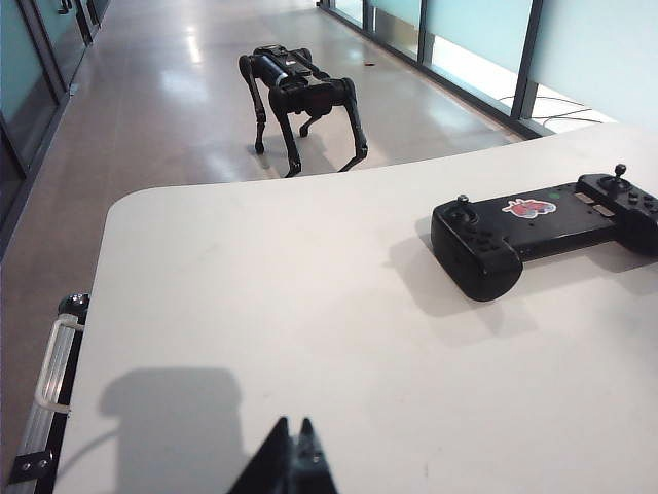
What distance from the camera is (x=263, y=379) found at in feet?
1.099

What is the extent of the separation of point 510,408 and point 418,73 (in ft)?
10.316

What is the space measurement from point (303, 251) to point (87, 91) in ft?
10.438

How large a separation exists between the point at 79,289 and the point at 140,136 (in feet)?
3.940

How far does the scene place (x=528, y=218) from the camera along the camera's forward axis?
0.440m

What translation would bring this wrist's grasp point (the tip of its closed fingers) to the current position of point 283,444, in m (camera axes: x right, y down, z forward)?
(-0.001, -0.002, -0.009)

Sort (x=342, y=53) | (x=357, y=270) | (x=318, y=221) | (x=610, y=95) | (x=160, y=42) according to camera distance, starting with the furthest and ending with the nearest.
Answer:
(x=160, y=42) → (x=342, y=53) → (x=610, y=95) → (x=318, y=221) → (x=357, y=270)

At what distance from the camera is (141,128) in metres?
2.517

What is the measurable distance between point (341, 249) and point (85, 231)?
1605 millimetres

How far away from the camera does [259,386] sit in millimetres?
330

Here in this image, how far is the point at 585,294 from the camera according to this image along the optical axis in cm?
39.8

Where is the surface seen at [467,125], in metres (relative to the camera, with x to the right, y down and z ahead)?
(0.675, -0.643, 2.441)

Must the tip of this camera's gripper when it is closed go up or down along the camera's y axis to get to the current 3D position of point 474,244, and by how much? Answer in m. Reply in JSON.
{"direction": "up", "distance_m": 0.041}

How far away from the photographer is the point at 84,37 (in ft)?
12.622

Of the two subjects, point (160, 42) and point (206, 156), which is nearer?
point (206, 156)

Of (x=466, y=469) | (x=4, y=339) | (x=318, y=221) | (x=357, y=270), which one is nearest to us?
(x=466, y=469)

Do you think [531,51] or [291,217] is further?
[531,51]

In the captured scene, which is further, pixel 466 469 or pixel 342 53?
pixel 342 53

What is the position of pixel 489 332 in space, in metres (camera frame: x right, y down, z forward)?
(0.119, 0.066, 0.366)

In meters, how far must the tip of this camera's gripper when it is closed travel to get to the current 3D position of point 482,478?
0.226

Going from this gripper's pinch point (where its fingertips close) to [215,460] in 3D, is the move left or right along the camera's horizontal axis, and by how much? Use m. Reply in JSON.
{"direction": "left", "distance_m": 0.066}

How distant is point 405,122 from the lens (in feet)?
8.160

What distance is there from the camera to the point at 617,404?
1.029 feet

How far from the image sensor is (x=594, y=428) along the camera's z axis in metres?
0.300

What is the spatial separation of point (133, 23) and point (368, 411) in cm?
526.9

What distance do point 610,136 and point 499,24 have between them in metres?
1.991

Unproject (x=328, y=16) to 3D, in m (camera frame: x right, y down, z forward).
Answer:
(-0.092, -2.267, 4.598)
